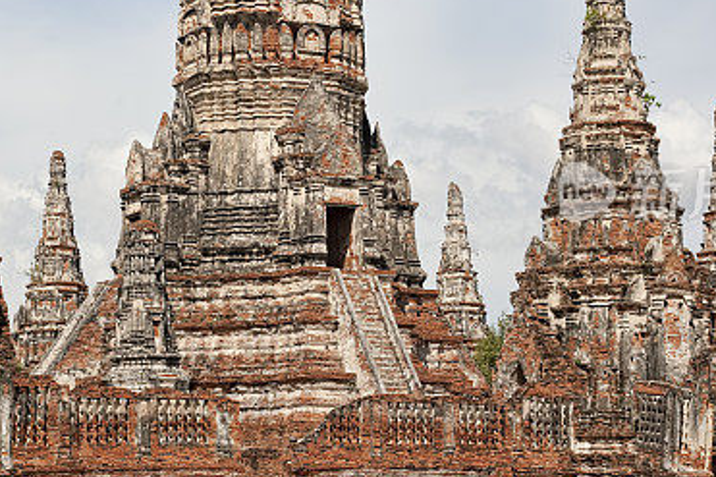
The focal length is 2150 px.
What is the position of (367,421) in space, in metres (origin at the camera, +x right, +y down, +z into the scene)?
(0.18, 3.55, 41.91)

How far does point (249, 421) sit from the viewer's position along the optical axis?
48139mm

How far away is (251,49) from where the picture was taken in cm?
5476

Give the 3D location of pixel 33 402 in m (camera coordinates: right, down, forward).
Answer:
(-6.16, 3.13, 40.76)

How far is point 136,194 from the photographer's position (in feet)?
177

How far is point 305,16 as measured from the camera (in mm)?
55330

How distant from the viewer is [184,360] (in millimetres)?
49884

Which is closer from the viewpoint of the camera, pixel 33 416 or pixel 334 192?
pixel 33 416

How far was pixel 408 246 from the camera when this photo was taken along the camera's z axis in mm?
55068

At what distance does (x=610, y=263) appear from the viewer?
5233cm

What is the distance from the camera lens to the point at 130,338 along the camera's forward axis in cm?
4521

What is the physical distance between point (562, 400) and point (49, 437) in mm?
10194

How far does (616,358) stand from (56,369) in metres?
13.3

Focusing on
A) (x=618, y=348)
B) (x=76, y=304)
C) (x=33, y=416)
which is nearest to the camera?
(x=33, y=416)

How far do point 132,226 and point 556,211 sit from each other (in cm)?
1045

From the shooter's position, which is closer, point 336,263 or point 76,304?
point 336,263

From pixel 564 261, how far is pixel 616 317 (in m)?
2.00

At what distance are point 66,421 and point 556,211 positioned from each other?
16.7 meters

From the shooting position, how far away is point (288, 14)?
55112 millimetres

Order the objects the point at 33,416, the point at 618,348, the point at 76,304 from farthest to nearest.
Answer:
1. the point at 76,304
2. the point at 618,348
3. the point at 33,416

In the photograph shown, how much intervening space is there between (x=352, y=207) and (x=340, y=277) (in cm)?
285

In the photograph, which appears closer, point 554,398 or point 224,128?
point 554,398

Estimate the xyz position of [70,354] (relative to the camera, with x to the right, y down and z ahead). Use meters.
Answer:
(-6.72, 2.71, 50.11)
